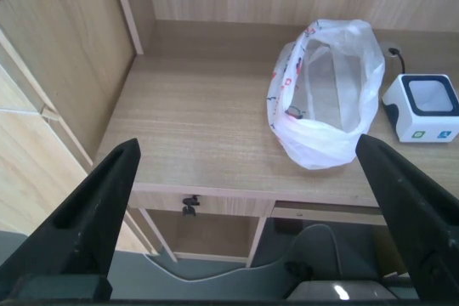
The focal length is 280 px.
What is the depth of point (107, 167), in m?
0.109
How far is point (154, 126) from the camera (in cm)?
53.2
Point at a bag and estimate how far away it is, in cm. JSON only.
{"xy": [327, 76], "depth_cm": 60.1}
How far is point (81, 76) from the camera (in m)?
0.474
